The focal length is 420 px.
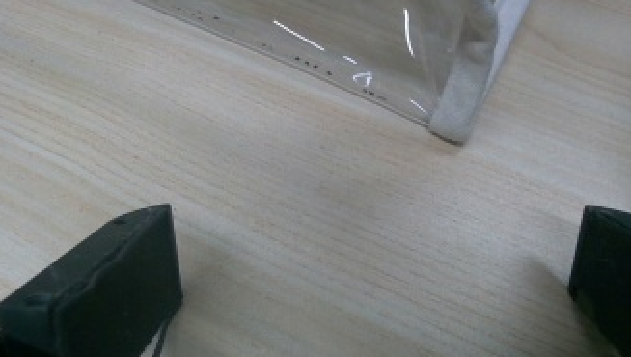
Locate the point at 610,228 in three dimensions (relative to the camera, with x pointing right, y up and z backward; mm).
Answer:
(52, -9, -70)

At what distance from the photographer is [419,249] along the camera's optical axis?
0.328 ft

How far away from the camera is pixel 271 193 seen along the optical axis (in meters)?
0.109

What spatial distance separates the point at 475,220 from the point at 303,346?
5.2 centimetres

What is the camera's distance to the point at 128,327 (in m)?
0.068

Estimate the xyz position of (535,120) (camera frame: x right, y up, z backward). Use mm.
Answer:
(63, 17, -117)

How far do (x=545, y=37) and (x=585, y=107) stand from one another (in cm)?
2.9

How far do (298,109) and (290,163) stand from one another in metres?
0.018

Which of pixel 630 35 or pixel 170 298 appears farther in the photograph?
pixel 630 35

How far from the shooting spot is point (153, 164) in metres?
0.115

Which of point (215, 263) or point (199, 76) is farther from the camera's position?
point (199, 76)

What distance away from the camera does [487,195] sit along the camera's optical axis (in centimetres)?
10.6

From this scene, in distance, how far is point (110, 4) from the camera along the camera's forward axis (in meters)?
0.148

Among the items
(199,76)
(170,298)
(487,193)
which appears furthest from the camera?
(199,76)

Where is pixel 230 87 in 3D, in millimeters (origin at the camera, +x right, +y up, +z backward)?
(-25, 27, -128)

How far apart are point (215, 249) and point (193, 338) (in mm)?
21

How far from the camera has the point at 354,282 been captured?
97 millimetres

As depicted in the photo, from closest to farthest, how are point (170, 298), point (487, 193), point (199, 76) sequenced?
point (170, 298), point (487, 193), point (199, 76)

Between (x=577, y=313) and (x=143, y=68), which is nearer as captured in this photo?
(x=577, y=313)

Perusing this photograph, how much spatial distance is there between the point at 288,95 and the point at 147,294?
72 millimetres

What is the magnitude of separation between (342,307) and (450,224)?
0.034 meters

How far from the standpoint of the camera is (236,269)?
0.100 meters

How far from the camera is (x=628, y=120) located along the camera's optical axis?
0.381ft
